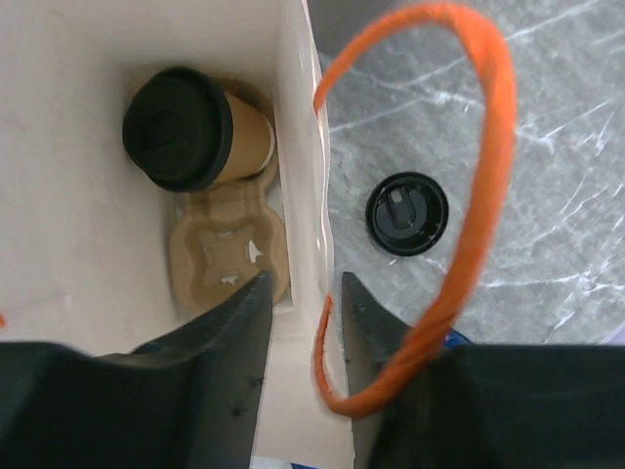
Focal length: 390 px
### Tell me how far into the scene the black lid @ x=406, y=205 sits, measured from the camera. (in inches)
around 16.3 inches

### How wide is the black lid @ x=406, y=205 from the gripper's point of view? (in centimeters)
around 8.8 centimeters

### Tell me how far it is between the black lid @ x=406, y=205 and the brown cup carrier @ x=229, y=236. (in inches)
around 7.4 inches

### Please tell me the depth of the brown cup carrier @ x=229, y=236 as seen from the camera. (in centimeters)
around 37.7 centimeters

